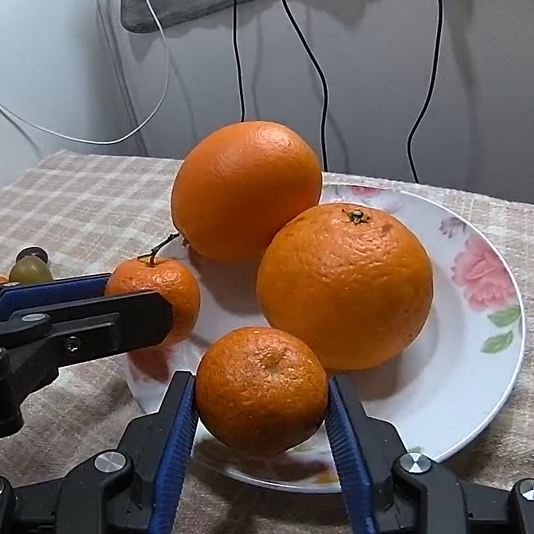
> The smaller orange fruit at x=260, y=382 is the target. Which way does the flowered white plate at x=447, y=384 have to move in the image to reach it, right or left?
left
> Is the smaller orange fruit at x=260, y=382 thinner than 2cm in width? Yes or no?
no
